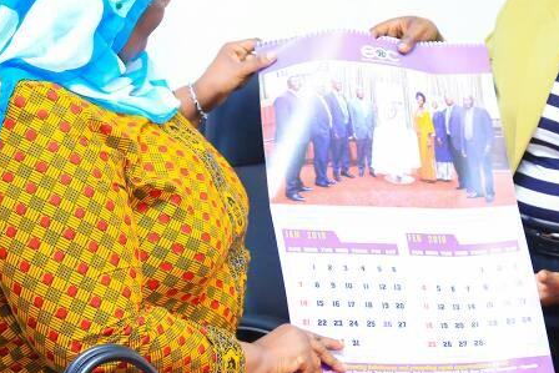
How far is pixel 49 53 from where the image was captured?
1091 mm

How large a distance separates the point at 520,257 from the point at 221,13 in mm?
1034

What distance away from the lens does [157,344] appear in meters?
1.09

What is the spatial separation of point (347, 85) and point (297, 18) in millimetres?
832

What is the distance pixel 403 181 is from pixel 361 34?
0.83 ft

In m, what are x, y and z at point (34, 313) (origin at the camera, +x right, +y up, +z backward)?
(-0.24, -0.12, -1.04)

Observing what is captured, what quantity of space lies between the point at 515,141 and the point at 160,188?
0.61 meters

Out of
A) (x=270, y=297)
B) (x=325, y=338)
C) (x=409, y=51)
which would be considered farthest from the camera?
(x=270, y=297)

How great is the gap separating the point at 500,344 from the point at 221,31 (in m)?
1.11

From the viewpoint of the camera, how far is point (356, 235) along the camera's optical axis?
4.54 ft

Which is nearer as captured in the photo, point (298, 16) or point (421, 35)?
point (421, 35)

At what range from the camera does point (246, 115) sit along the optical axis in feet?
6.45

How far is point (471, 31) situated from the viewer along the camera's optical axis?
8.13 ft

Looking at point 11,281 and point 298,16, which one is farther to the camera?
point 298,16

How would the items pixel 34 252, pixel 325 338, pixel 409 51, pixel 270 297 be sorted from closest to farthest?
pixel 34 252 < pixel 325 338 < pixel 409 51 < pixel 270 297

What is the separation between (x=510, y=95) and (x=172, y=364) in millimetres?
718

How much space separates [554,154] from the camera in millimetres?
1536

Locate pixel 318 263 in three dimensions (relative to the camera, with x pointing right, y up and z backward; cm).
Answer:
(5, -10, -136)

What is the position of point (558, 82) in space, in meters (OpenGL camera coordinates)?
(0.42, 0.16, -1.54)

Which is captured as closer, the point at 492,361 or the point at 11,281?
the point at 11,281

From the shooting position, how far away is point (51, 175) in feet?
3.44

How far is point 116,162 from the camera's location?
1.11 meters

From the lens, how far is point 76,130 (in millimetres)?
1079
